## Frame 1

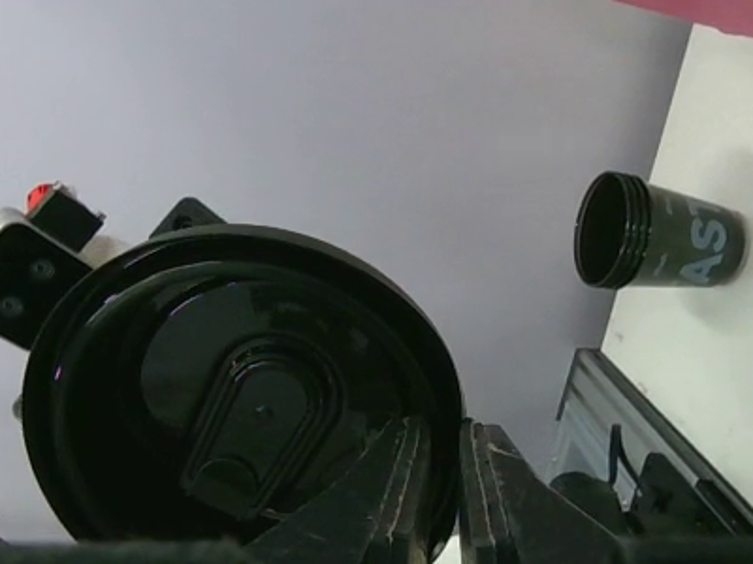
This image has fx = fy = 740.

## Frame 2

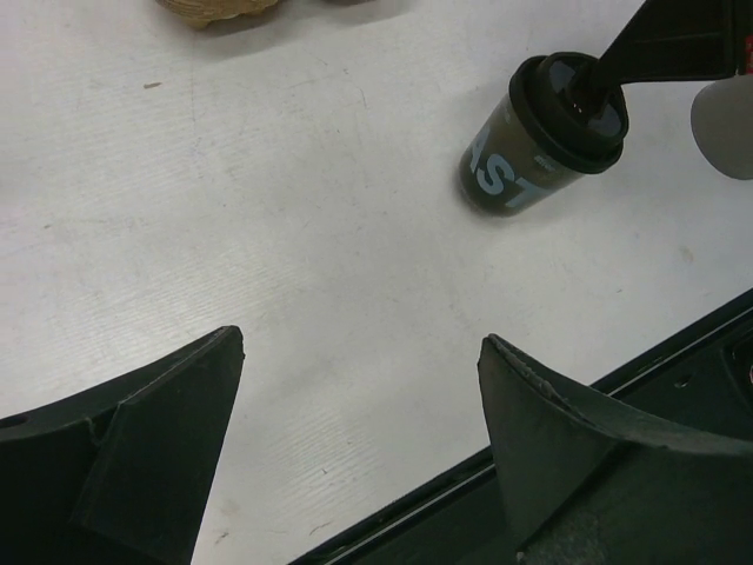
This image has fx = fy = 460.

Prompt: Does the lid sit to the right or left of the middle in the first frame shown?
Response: left

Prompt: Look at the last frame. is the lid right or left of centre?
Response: right

